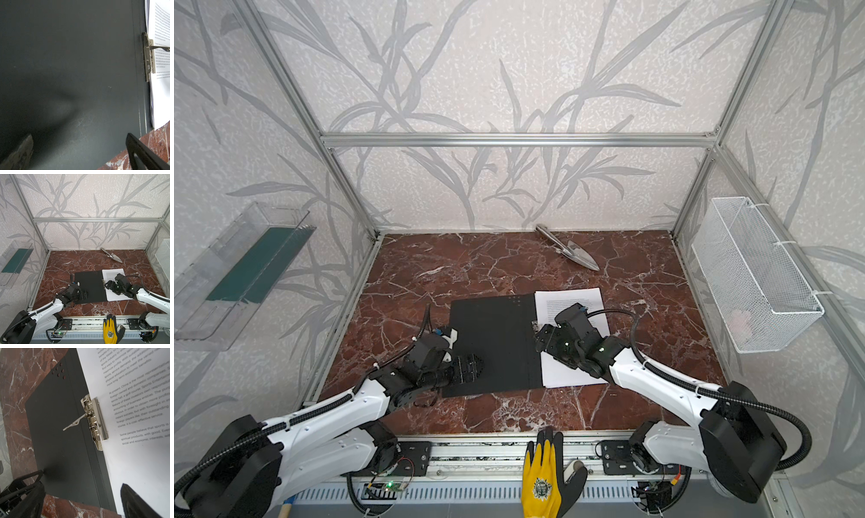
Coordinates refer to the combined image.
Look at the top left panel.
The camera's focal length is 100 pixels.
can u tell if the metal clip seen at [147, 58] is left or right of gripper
right
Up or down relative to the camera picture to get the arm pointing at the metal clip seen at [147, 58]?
up
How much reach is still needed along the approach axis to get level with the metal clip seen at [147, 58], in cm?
14.4
